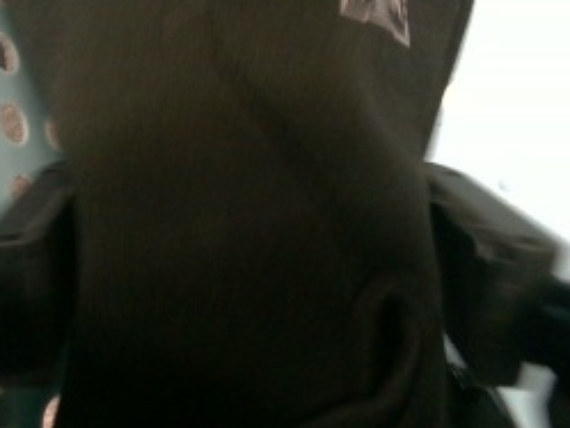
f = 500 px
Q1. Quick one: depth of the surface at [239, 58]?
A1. 7.5 centimetres

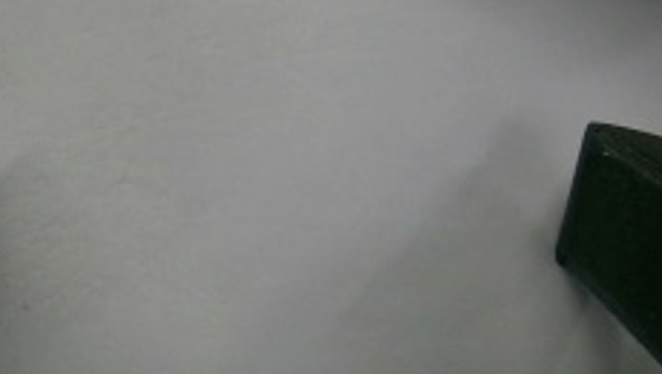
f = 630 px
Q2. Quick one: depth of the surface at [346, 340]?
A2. 9.6 centimetres

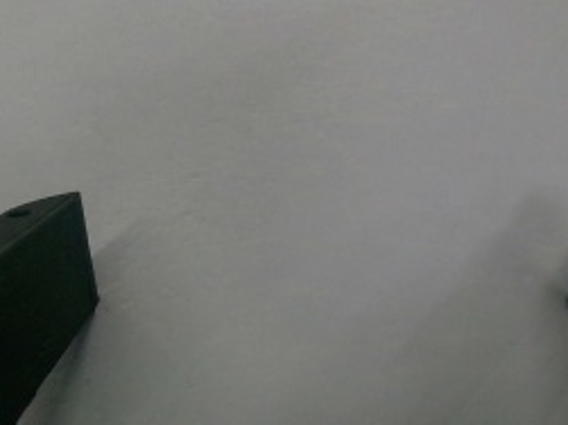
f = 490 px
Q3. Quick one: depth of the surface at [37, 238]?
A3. 7.2 centimetres

